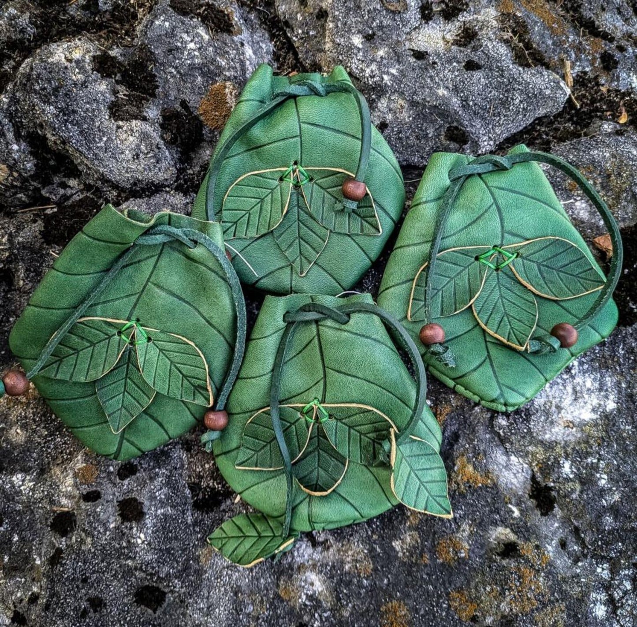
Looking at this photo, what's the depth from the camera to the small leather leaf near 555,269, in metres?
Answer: 0.367 m.
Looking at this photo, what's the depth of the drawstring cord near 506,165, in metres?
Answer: 0.370 m.
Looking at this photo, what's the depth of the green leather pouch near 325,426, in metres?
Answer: 0.356 m.
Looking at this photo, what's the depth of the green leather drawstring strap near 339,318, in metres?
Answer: 0.358 m.
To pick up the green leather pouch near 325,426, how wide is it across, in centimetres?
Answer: 11.0 cm.
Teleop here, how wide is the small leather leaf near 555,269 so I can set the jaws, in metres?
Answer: 0.030 m.
